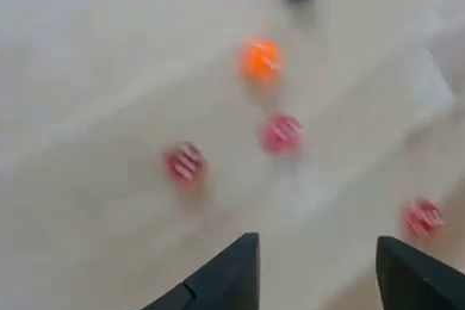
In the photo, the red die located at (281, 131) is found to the left of the gripper.
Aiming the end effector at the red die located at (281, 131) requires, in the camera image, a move up.
